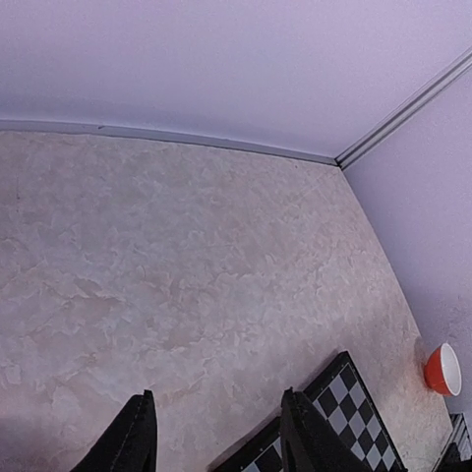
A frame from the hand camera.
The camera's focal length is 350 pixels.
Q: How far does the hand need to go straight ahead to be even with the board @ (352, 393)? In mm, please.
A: 226 mm.
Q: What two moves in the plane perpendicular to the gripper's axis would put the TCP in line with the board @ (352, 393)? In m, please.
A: Right by 0.196 m, down by 0.302 m.
